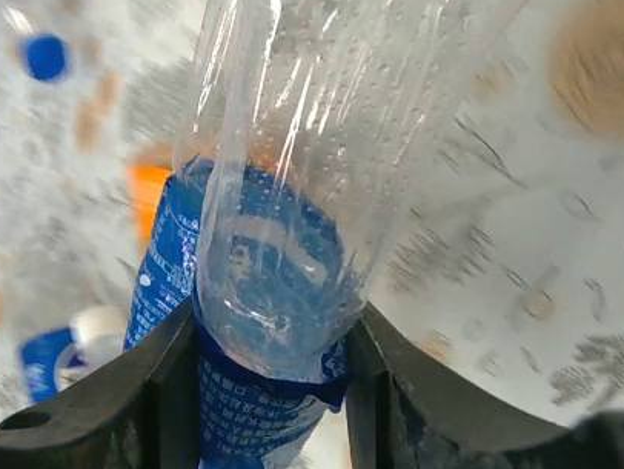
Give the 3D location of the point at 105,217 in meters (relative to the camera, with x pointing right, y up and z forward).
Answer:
(-0.146, 0.012, 0.417)

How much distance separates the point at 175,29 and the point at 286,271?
0.845ft

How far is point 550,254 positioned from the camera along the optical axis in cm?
19.3

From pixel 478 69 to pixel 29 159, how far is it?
442mm

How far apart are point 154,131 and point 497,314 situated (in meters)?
0.242

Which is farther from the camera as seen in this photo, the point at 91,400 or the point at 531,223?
the point at 531,223

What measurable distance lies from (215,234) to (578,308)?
0.379ft

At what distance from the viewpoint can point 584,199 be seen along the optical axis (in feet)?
0.607

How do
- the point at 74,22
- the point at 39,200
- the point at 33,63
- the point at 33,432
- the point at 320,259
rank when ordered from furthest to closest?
the point at 39,200 > the point at 74,22 > the point at 33,63 > the point at 320,259 > the point at 33,432

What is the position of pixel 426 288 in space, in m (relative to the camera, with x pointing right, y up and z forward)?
(0.042, -0.020, 0.226)

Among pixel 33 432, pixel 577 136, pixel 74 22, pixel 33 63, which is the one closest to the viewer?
pixel 33 432

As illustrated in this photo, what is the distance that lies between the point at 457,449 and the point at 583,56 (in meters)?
0.163

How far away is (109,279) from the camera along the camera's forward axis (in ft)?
1.355

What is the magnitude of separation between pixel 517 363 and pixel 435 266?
4.4 cm

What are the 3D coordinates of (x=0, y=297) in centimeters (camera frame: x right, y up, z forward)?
(-31.8, -6.4, 59.6)

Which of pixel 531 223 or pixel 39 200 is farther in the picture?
pixel 39 200

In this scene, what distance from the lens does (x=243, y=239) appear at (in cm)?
13.8

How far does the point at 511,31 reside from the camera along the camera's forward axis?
0.656ft

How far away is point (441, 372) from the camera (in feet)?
0.311

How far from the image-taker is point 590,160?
18.3 cm

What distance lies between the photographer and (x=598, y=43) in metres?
0.181

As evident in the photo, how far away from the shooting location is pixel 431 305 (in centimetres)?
22.5

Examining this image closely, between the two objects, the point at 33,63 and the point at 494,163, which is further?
the point at 33,63
